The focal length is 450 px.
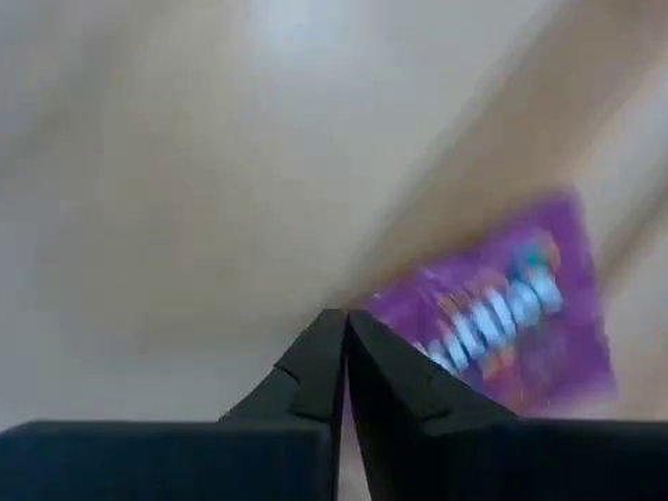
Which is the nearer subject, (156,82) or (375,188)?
(156,82)

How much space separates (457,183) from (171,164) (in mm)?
73

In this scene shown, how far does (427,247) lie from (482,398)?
0.209 ft

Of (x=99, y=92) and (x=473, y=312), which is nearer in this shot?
(x=99, y=92)

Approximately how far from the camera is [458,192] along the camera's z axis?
0.405 ft

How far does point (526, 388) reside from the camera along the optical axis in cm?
13.9

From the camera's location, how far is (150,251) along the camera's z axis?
9.5 centimetres

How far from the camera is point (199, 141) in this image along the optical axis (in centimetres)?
9.3

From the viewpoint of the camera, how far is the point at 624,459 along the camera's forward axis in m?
0.037

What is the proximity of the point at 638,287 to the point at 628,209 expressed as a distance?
32mm

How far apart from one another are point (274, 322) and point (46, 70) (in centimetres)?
7.1

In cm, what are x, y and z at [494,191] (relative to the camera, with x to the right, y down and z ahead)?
(4.5, -1.6, 12.8)

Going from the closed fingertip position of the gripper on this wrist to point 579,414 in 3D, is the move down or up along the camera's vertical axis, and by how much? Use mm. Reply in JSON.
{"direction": "down", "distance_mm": 41}

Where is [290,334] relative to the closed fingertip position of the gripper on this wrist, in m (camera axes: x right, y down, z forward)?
(-0.015, 0.001, 0.004)

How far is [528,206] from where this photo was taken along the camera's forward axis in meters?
0.135

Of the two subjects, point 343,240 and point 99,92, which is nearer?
point 99,92

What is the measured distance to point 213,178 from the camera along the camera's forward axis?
0.097 m

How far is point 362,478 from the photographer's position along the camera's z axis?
0.450ft

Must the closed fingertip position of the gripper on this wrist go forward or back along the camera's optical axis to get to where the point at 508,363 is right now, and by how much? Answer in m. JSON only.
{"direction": "forward", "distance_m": 0.023}

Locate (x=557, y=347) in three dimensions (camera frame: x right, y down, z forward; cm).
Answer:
(6.8, 3.0, 14.1)

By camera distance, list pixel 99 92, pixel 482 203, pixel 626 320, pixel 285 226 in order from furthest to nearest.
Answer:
pixel 626 320 > pixel 482 203 > pixel 285 226 > pixel 99 92

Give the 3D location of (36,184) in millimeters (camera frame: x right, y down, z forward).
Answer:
(-57, -13, 83)

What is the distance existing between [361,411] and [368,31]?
0.268 feet

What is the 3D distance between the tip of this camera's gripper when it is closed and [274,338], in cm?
1.9

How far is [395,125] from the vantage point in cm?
11.1

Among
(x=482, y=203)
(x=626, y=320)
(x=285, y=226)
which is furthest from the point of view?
(x=626, y=320)
